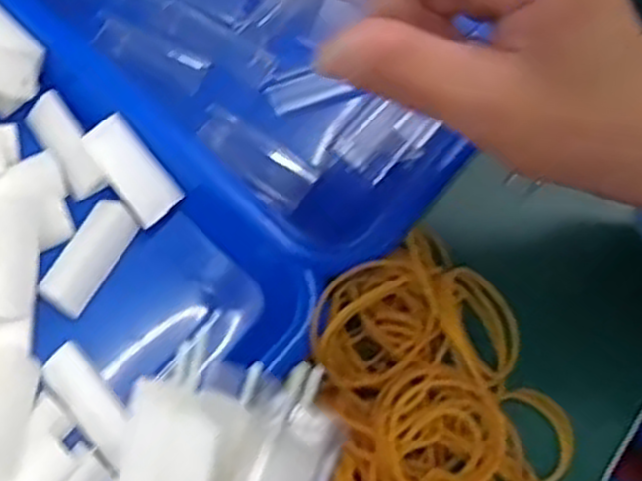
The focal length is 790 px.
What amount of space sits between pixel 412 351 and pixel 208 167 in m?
0.102

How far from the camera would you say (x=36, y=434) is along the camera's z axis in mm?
272

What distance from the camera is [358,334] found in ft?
1.072

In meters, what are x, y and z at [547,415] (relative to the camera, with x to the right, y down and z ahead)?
(0.083, 0.064, 0.345)

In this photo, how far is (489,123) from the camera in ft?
0.762

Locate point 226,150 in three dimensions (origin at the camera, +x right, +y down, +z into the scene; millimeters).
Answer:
(-42, -40, 346)

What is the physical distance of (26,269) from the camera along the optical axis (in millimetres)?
287

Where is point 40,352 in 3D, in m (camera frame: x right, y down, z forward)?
(-0.107, 0.043, 0.294)

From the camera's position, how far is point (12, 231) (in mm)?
285

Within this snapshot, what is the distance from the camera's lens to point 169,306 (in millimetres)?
319

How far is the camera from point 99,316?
0.307 m

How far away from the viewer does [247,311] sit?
32.7 centimetres

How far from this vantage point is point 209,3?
1.137ft
